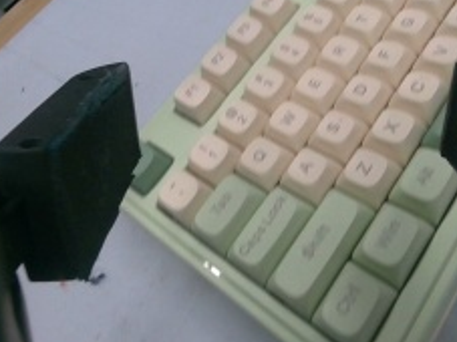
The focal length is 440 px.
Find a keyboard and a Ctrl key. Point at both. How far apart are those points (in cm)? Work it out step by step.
Keyboard: pixel (298, 194), depth ≈ 15.7 cm
Ctrl key: pixel (351, 312), depth ≈ 12.7 cm
Gap in the image plane ≈ 3.3 cm
Depth gap = 15.7 - 12.7 = 3.0 cm
Distance = √(gap in the image plane² + depth gap²) = √(3.3² + 3.0²) = 4.5 cm
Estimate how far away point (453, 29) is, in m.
0.171
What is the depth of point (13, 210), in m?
0.072
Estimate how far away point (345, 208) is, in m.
0.145
